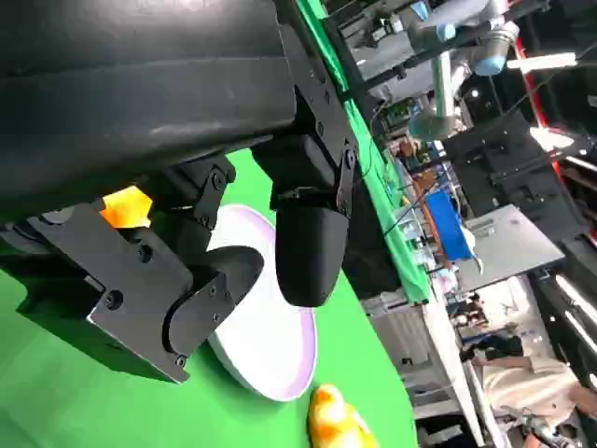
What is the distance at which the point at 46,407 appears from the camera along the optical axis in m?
0.17

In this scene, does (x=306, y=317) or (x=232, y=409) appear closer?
(x=232, y=409)

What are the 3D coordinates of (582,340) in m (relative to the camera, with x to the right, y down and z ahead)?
(3.591, 1.484, 4.673)

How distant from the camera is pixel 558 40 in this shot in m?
4.14

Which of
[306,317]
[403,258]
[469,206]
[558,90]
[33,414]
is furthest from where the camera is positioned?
[558,90]

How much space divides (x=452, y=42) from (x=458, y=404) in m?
1.23

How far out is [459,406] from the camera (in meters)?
1.37

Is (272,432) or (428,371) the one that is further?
(428,371)

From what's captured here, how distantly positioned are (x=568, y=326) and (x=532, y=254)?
4506mm

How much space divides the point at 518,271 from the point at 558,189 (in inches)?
44.75

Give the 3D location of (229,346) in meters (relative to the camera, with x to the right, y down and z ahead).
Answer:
(-0.062, 0.102, 0.306)

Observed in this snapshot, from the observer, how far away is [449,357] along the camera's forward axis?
4.377 ft

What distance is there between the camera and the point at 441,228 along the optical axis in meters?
1.17

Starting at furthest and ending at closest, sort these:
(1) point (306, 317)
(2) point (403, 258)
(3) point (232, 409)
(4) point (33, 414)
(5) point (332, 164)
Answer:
(2) point (403, 258)
(1) point (306, 317)
(3) point (232, 409)
(4) point (33, 414)
(5) point (332, 164)

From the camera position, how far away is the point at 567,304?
4.87m

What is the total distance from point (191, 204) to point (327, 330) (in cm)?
43.4

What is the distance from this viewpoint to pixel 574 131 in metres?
4.80

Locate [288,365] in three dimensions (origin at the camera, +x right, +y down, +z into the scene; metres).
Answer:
(-0.015, 0.144, 0.375)

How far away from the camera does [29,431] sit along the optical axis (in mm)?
165

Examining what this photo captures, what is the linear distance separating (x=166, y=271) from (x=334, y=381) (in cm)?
44.2

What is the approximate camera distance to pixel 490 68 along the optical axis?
5.477ft

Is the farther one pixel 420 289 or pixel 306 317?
pixel 420 289

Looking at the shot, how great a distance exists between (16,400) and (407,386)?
53.24 inches
